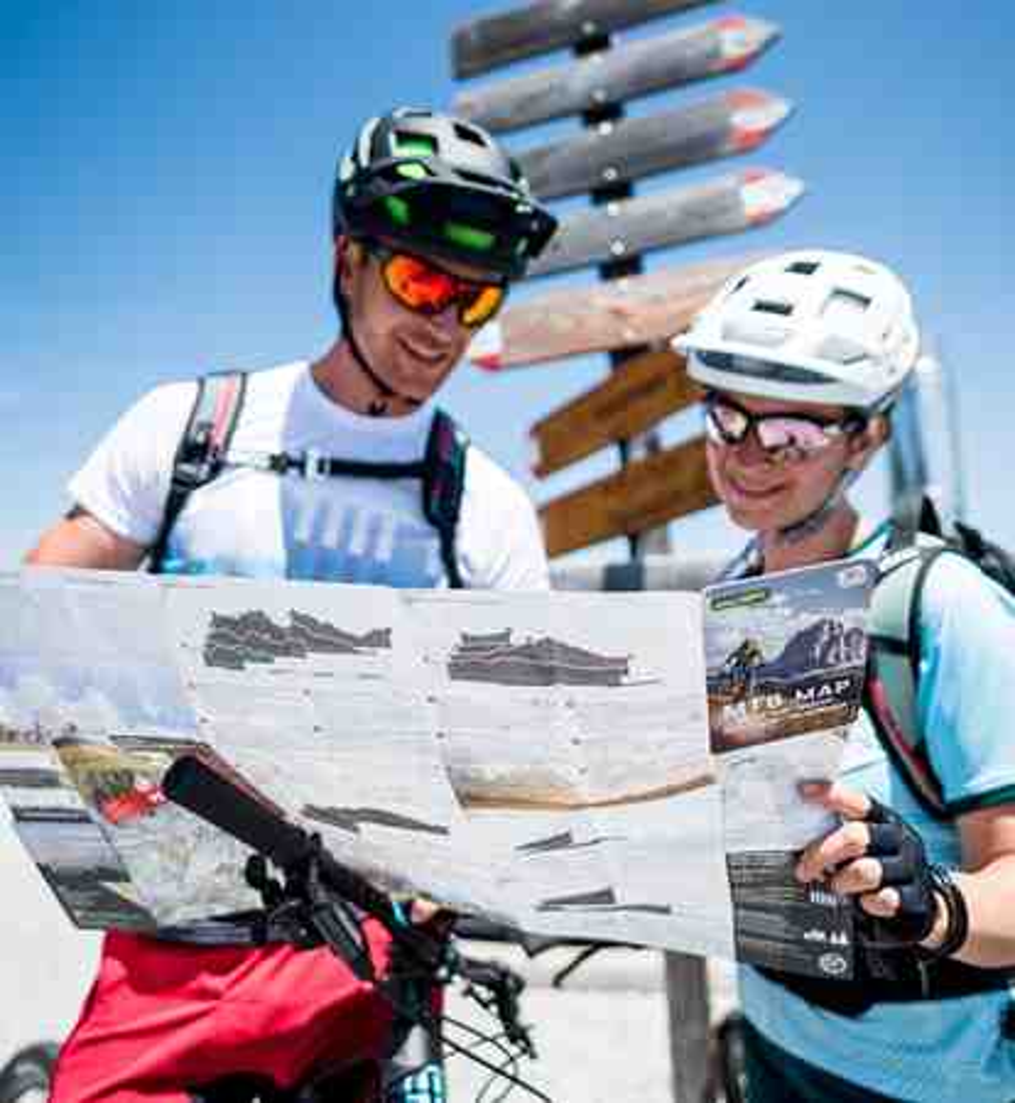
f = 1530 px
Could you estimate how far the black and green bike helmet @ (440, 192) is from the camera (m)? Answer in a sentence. The distance between the lens and the black and green bike helmet @ (440, 192) is 1.850 m.
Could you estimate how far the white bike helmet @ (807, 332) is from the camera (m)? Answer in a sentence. The distance between the lens and the white bike helmet @ (807, 332) is 1.613 m.
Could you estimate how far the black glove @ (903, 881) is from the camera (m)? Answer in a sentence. The distance between the lens and the black glove @ (903, 881) is 1.225 m.
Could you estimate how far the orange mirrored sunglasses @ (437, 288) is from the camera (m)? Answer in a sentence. The distance between the lens and the orange mirrored sunglasses @ (437, 288) is 1.872 m.
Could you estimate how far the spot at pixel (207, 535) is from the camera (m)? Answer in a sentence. The distance between the lens and the spot at pixel (207, 535) is 1.763 m.
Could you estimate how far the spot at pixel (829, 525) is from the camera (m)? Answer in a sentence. The distance between the lens and the spot at pixel (829, 525) is 1.596 m.
